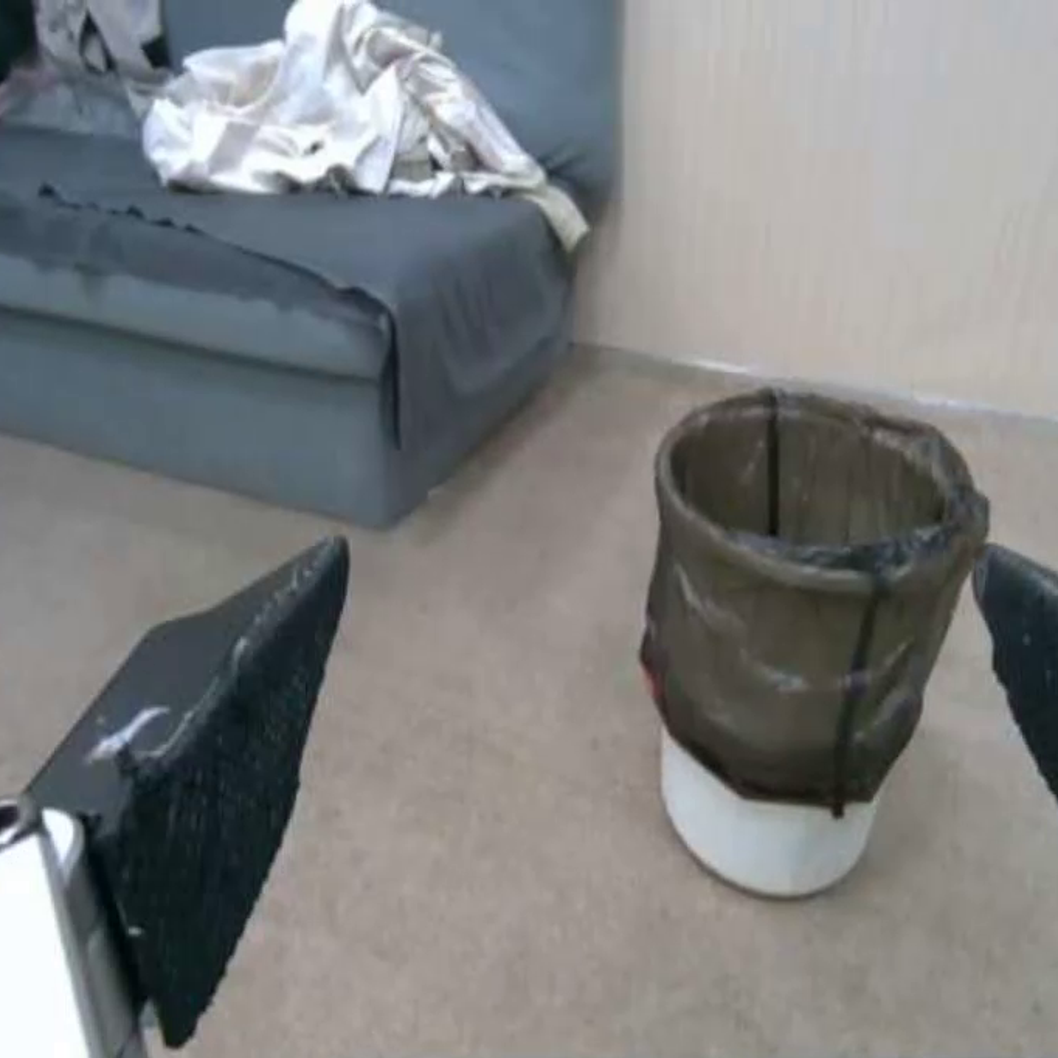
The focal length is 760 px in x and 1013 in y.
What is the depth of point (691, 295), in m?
1.557
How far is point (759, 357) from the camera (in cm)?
156.4
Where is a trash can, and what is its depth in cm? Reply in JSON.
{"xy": [807, 644], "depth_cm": 52.2}
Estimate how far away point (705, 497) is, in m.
0.695
